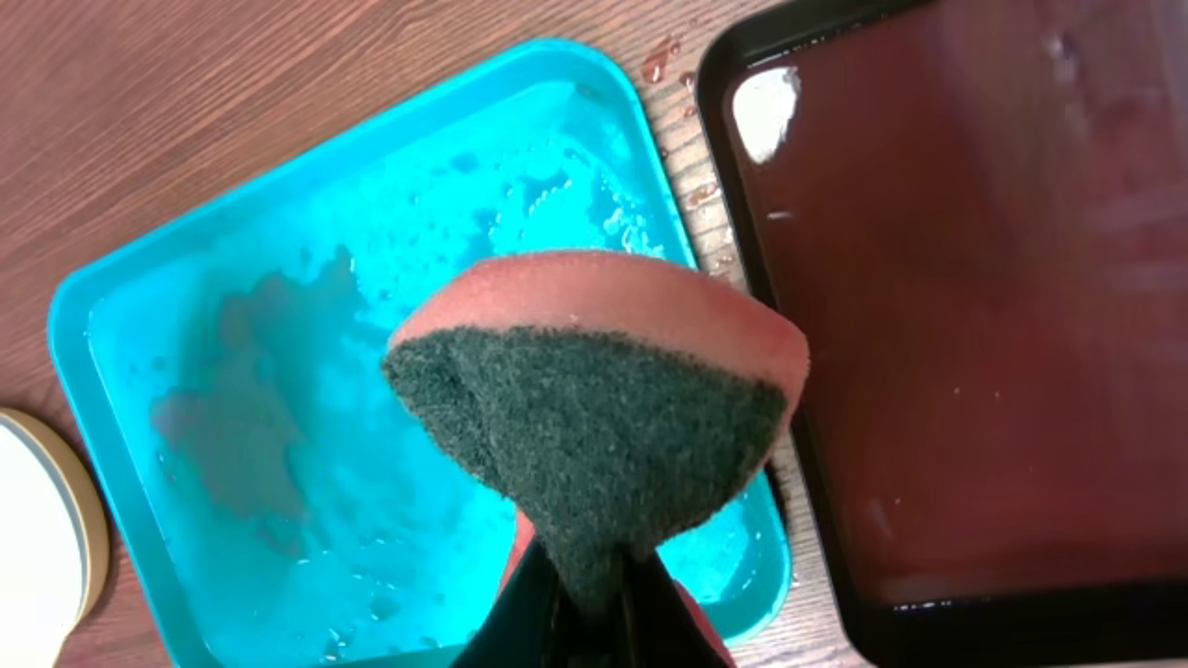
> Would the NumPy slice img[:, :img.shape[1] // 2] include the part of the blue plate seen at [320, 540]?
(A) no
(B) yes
B
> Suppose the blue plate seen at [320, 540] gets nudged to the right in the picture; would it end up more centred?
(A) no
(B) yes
B
